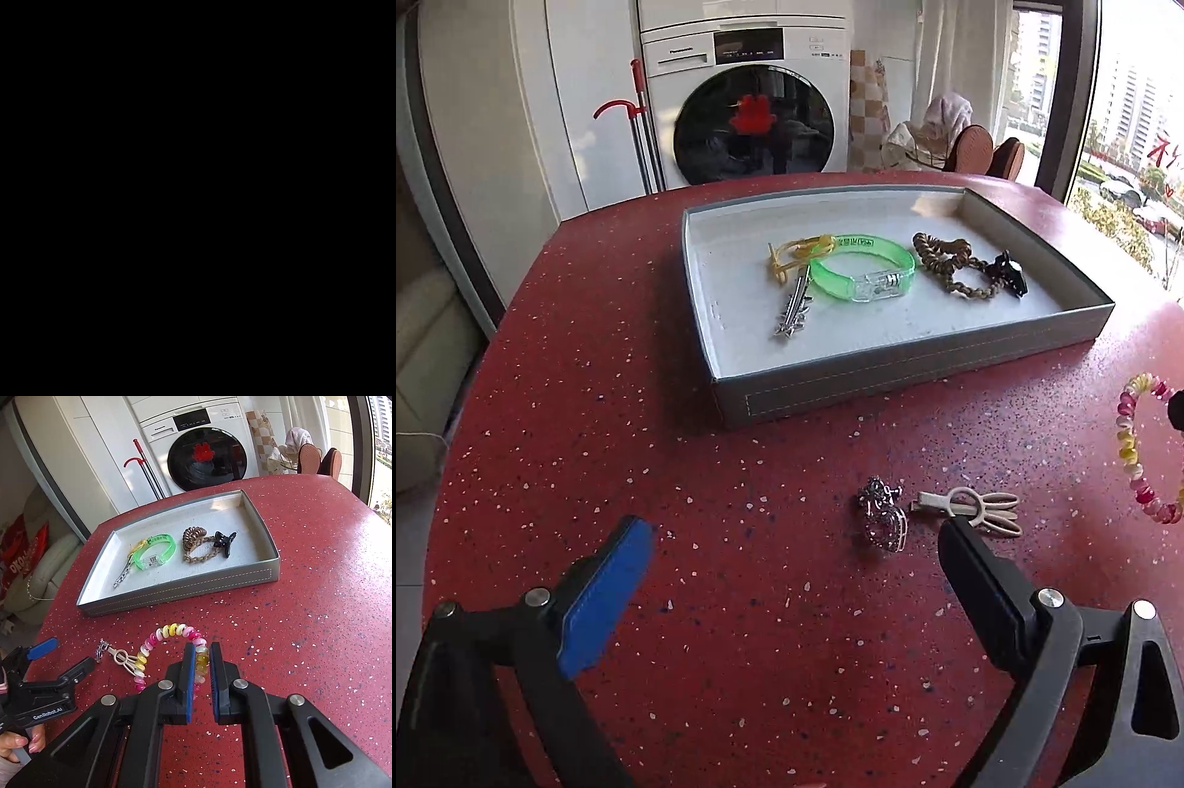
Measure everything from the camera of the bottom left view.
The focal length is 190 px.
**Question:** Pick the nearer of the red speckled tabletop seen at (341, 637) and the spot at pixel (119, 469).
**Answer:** The red speckled tabletop seen at (341, 637) is the nearer one.

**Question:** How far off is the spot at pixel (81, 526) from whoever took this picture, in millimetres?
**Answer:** Roughly 985 millimetres.

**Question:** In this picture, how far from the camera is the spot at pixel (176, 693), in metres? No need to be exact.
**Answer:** Roughly 0.07 metres.

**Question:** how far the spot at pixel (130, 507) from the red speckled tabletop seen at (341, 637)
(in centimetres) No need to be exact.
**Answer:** I'd say 128 centimetres.

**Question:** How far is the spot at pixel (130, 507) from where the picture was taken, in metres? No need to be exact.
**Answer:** Its depth is about 1.10 metres.

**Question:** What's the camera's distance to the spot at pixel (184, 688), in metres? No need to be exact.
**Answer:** Somewhere near 0.07 metres.

